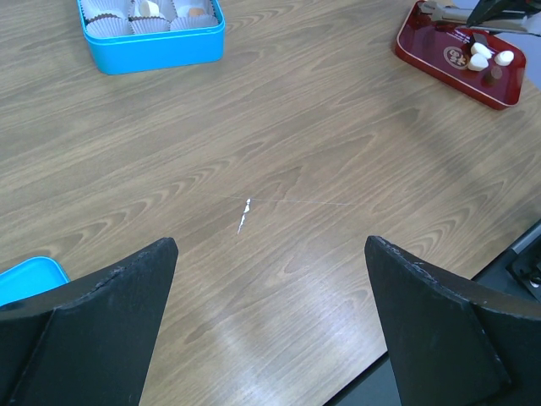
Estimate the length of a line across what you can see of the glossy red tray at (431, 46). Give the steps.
Real size ≈ 24.1 cm
Edge pixels: (402, 26), (521, 85)
Apparent size = √((521 - 402)² + (85 - 26)²) = 133 px
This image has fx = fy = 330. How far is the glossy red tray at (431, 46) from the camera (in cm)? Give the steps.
Distance = focal length · real size / apparent size = 330 · 24.1 / 133 = 59.8 cm
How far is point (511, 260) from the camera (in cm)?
46.7
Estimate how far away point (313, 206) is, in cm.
44.3
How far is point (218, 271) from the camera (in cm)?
38.8
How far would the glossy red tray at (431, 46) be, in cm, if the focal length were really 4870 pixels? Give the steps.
Distance = focal length · real size / apparent size = 4870 · 24.1 / 133 = 882.5 cm
